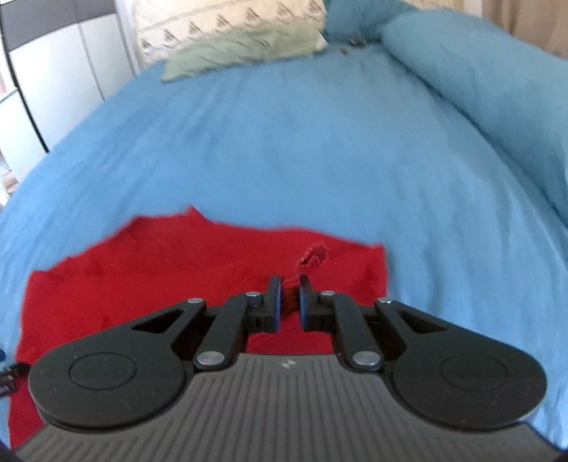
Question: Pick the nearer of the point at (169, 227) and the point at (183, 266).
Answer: The point at (183, 266)

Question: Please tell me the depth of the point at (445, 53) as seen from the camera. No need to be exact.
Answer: 41 cm

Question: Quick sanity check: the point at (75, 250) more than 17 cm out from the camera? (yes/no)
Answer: Yes

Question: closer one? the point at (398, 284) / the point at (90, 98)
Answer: The point at (398, 284)

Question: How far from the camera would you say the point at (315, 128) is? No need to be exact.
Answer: 40 cm

